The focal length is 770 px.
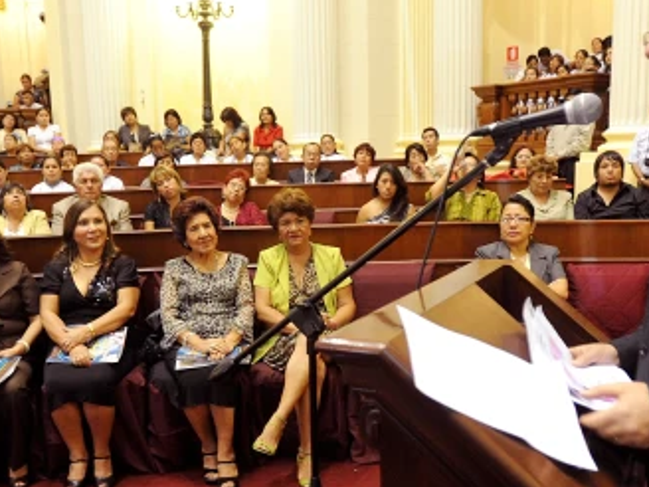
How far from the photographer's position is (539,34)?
41.4 feet

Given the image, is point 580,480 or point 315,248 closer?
point 580,480

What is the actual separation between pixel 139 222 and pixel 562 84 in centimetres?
462

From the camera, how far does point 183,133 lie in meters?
10.2

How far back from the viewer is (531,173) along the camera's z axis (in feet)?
15.5

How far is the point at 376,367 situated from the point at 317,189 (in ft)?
18.9

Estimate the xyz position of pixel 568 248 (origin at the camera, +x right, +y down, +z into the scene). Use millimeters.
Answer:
(1306, 34, 4123)

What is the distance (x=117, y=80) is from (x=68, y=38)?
1.28 m

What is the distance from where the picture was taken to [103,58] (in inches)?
426

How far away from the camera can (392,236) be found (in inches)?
54.5

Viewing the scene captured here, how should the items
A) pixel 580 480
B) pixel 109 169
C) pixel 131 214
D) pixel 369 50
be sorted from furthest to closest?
pixel 369 50 → pixel 109 169 → pixel 131 214 → pixel 580 480

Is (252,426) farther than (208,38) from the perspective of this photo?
No

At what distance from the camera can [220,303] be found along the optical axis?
3.51 m

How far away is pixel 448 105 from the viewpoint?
27.8 feet

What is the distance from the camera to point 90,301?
359 centimetres

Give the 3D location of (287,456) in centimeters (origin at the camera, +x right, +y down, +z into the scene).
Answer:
(-17, 100, 355)

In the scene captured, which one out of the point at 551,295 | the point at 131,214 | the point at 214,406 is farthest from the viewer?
the point at 131,214

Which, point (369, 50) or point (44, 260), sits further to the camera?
point (369, 50)

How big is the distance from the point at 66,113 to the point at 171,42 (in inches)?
84.6

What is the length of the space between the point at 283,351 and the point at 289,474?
0.55m

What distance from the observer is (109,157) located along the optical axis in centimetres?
849

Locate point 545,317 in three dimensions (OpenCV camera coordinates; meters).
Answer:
(0.36, 0.12, 1.24)

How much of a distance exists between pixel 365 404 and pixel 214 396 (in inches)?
91.5
